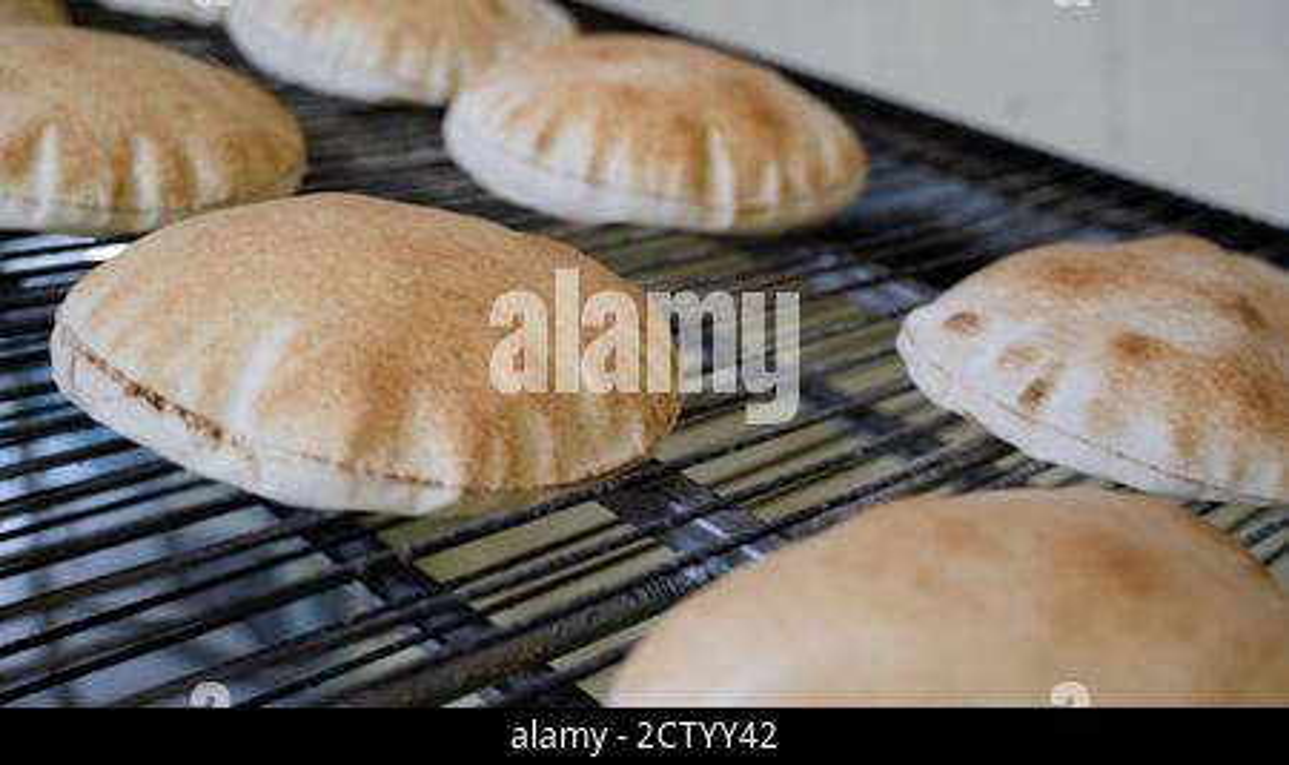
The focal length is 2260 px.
the baked bread loaf located at x=345, y=356 length estimate: 17 cm
